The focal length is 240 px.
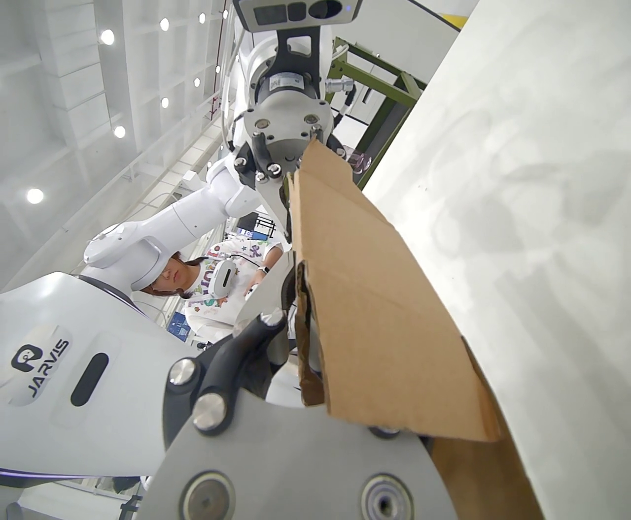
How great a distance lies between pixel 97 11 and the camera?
2.821 metres

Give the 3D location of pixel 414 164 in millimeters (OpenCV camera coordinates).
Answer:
(181, -139, 412)

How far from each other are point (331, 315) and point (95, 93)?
17.234 feet

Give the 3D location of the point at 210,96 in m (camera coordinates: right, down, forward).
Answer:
(-2.527, -3.653, 5.755)

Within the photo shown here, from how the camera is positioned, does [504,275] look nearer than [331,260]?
No

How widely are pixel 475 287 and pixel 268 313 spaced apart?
9.88 inches

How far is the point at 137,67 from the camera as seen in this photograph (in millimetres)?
3668

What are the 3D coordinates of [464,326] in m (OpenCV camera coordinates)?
(0.164, 0.090, 0.242)

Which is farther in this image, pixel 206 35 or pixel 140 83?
pixel 206 35

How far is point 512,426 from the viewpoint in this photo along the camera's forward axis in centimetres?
16.9

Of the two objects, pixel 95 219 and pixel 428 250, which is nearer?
pixel 428 250

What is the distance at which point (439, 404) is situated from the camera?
6.5cm

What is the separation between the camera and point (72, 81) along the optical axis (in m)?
2.969

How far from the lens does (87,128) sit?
346.1 cm

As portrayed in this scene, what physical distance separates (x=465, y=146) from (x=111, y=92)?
542.0 centimetres

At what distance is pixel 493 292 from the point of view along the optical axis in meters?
0.223

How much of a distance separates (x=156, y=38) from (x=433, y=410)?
227.33 inches

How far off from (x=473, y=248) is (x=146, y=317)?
1.725ft

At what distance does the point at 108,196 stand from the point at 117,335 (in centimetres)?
520.6

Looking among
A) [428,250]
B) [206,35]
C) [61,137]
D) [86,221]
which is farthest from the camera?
[206,35]

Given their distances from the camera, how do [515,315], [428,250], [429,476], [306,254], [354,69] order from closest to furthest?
[429,476] → [306,254] → [515,315] → [428,250] → [354,69]

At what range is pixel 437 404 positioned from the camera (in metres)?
0.064

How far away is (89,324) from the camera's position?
0.315 metres
